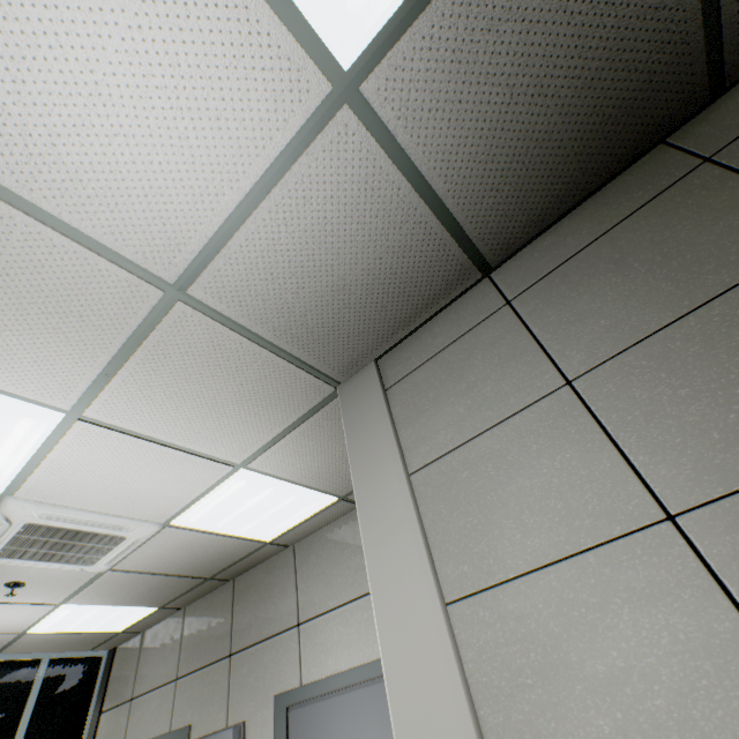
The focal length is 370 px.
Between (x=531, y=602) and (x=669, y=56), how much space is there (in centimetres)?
185

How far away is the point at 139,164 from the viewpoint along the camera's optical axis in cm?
120

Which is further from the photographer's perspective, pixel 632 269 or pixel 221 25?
pixel 632 269

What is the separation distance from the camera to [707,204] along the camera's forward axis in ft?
4.13

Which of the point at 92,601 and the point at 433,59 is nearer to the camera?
the point at 433,59

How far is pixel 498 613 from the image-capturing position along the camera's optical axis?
3.74 feet

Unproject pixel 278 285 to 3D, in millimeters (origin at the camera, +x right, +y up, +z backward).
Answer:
(-395, 365, -1609)

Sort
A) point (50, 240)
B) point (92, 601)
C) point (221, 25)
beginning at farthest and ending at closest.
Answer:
point (92, 601) → point (50, 240) → point (221, 25)

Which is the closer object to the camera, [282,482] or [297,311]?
[297,311]

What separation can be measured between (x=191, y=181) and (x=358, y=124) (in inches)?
23.7

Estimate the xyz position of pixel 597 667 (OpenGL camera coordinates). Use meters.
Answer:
(0.58, -0.76, -0.94)

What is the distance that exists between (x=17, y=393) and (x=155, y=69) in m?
1.61

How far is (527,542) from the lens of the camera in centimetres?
117

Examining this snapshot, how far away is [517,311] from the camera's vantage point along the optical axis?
159cm

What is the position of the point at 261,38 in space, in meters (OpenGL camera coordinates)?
(-0.31, 0.93, -1.04)

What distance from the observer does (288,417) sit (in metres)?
2.26

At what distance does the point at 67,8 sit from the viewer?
0.94 m

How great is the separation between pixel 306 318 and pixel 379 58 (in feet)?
3.29

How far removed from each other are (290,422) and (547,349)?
152cm

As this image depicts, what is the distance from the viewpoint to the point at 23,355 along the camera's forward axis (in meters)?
1.62

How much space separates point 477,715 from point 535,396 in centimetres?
99

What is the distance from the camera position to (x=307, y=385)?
2088mm

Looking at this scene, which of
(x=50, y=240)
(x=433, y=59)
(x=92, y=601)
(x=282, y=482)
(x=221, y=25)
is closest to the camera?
(x=221, y=25)
